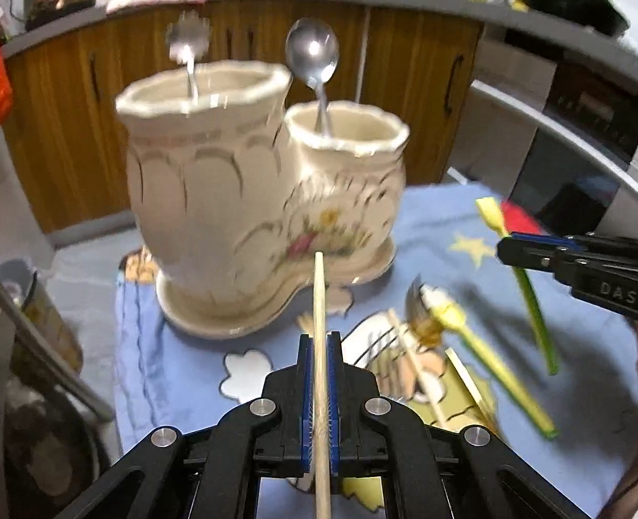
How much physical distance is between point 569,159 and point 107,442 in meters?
1.031

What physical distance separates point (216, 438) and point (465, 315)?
223mm

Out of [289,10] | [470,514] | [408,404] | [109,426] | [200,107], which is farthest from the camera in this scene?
[289,10]

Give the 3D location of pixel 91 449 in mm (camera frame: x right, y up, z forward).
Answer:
(-436, -358, 413)

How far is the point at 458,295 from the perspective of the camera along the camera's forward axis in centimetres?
25.0

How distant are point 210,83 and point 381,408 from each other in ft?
0.594

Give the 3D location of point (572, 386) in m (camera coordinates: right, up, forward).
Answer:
(0.206, -0.102, 0.183)

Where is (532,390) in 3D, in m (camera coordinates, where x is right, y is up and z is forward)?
(0.158, -0.096, 0.184)

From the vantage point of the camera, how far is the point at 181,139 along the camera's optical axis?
111mm

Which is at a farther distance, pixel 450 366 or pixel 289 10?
pixel 289 10

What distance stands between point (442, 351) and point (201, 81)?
23.7cm

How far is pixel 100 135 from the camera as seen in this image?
0.760 metres

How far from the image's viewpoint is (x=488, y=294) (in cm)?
25.1

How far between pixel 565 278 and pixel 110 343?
936 millimetres

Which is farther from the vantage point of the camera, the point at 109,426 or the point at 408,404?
the point at 109,426

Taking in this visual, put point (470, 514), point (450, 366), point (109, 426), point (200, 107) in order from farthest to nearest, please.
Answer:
point (109, 426) > point (450, 366) > point (200, 107) > point (470, 514)

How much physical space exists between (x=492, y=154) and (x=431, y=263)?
458 millimetres

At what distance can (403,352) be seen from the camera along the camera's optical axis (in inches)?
8.24

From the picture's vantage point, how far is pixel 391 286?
0.253 m

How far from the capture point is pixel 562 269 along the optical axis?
14.0 centimetres

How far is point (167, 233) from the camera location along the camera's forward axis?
13.5cm

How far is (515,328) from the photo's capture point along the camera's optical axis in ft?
0.740

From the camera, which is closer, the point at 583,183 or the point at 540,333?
the point at 540,333
